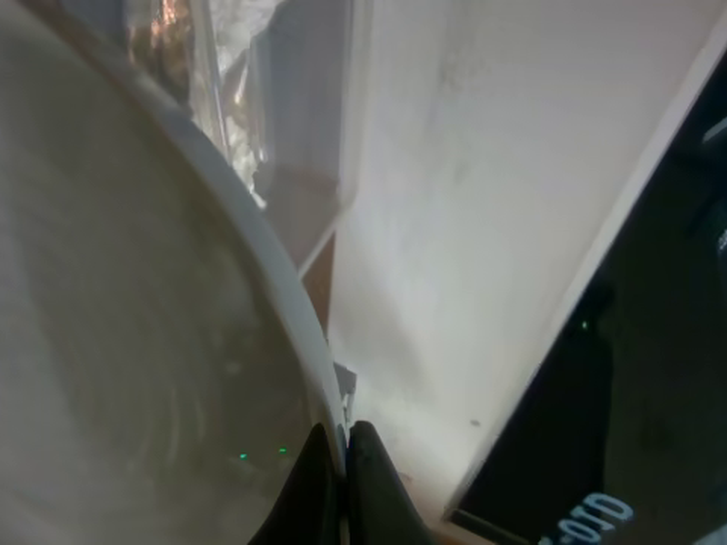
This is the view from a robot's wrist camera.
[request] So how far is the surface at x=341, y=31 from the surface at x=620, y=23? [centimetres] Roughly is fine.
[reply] My estimate is 29 cm.
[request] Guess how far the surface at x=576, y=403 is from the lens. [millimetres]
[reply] Its depth is about 856 mm.
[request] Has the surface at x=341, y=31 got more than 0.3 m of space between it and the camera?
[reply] Yes.
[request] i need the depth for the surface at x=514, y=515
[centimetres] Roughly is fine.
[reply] Close to 119 cm.
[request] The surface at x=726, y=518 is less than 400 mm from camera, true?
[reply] No.
